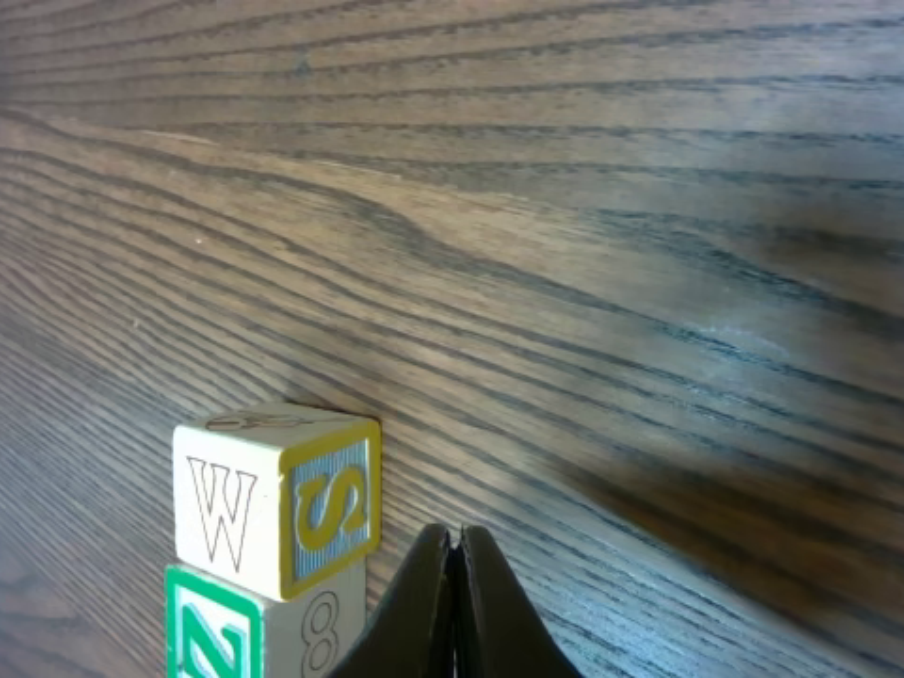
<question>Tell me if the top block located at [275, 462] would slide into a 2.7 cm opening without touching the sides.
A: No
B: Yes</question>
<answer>A</answer>
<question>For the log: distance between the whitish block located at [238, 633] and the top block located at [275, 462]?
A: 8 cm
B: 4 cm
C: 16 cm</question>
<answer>B</answer>
